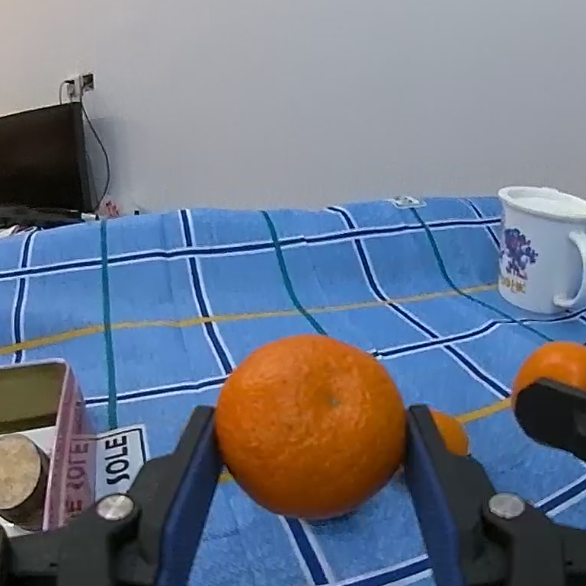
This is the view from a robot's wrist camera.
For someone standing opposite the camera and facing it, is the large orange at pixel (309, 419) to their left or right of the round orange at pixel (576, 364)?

right

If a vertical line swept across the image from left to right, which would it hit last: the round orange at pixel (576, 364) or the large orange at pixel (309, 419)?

the round orange

